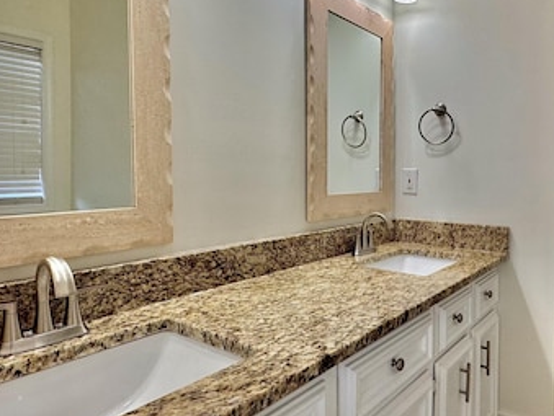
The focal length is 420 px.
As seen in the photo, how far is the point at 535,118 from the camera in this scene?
4.86 ft

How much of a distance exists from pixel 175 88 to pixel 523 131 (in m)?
1.29

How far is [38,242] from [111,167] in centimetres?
22

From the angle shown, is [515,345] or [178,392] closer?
[178,392]

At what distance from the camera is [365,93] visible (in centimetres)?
175

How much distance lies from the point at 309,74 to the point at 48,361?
3.65ft

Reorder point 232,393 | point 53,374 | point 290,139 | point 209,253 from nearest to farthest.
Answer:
point 232,393, point 53,374, point 209,253, point 290,139

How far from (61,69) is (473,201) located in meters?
1.49

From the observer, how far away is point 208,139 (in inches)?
48.1

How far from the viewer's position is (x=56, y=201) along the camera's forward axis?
98 centimetres

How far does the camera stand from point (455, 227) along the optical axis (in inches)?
67.9

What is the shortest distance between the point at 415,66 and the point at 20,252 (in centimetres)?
163

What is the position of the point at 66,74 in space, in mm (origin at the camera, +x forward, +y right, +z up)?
(989, -430, 288)

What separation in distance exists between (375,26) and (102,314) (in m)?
1.50

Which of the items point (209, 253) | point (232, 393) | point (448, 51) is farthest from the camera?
point (448, 51)

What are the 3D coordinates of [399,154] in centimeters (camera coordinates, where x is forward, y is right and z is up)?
(191, 60, 26)

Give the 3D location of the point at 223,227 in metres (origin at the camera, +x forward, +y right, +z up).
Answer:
(1.27, -0.14, -0.05)

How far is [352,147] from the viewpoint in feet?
5.55

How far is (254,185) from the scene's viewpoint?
1.35 m

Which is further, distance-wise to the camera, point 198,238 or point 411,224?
point 411,224

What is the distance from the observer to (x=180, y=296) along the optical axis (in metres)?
1.14

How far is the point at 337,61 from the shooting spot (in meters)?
1.60

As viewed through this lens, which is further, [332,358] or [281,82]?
[281,82]
